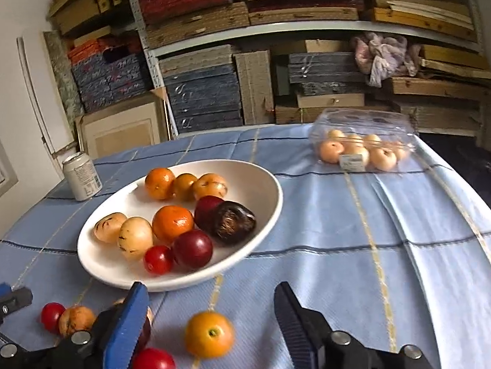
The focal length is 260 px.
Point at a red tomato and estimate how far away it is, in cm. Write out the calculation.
Pixel: (157, 259)
Edge pixels: (144, 264), (173, 256)
Size in the image = sqrt((173 - 144)**2 + (264 - 256)**2) = 30 px
Actual size ~ 2.9 cm
Distance = focal length * actual size / size in the image = 260 * 2.9 / 30 = 25.1 cm
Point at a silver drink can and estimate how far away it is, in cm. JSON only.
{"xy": [82, 177], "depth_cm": 46.0}
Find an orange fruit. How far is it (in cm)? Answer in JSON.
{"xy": [209, 334], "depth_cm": 16.6}
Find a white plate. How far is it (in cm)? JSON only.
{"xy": [264, 185], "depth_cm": 32.0}
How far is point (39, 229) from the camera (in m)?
0.428
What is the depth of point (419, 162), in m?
0.327
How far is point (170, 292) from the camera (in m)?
0.248
